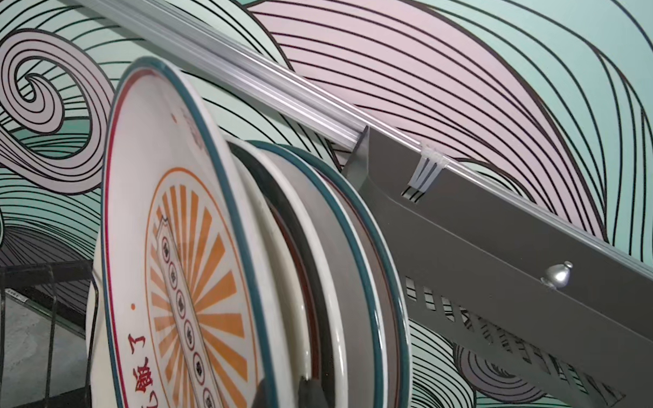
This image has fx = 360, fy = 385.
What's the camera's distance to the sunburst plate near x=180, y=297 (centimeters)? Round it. Roughly 18 cm from the viewpoint.
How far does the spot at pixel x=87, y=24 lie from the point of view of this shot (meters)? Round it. 0.33 m from the camera.
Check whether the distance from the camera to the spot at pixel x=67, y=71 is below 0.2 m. nope
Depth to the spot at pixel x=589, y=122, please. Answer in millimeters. It's 326 mm away.
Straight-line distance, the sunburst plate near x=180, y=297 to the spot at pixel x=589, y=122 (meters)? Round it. 0.34 m or so.
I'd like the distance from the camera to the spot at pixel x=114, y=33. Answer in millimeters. It's about 328 mm away.
